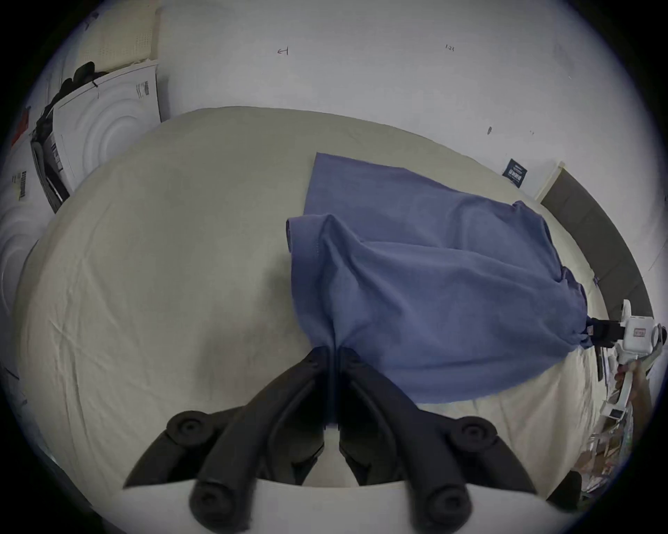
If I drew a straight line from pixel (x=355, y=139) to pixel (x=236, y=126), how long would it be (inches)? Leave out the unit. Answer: 12.4
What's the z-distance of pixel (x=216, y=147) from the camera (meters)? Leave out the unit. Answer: 0.292
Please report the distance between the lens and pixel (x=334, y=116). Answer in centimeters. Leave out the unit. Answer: 61.5
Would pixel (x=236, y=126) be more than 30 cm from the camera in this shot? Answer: Yep.
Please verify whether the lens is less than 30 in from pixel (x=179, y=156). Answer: Yep.
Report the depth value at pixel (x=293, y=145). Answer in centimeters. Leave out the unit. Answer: 32.3
